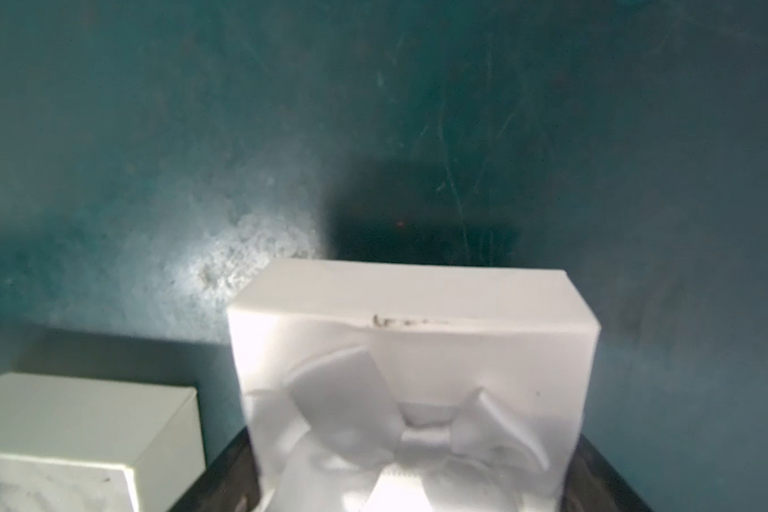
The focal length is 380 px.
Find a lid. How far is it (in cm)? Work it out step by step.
Position in the image: (404, 369)
Edge pixels: (245, 418), (582, 418)
Size in the image = 582 - 245 = 337 px
Actual size ≈ 6.7 cm
Depth = focal length · actual size / size in the image = 380 · 6.7 / 337 = 7.6 cm
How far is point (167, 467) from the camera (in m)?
0.122
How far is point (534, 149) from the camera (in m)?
0.105
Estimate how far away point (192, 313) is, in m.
0.127
